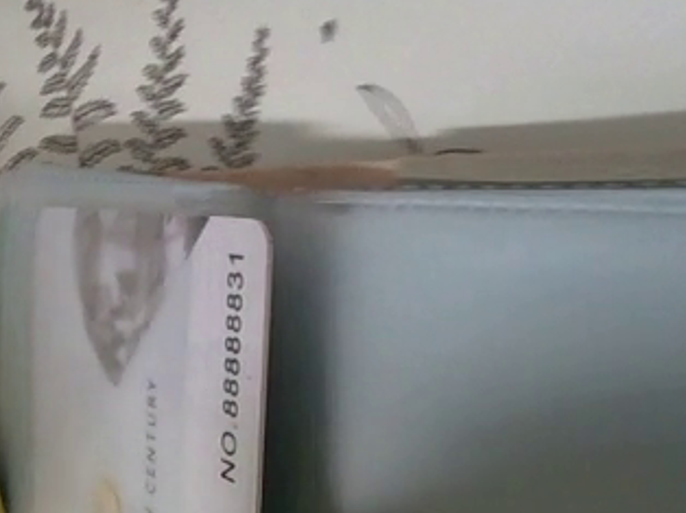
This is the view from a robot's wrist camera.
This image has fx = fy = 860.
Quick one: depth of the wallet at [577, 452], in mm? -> 78 mm
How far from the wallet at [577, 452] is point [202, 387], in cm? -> 3.9 cm
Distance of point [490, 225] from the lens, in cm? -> 8.5 cm
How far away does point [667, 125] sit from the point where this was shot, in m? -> 0.081 m
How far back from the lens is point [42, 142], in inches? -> 5.7 in
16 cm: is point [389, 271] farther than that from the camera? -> nope
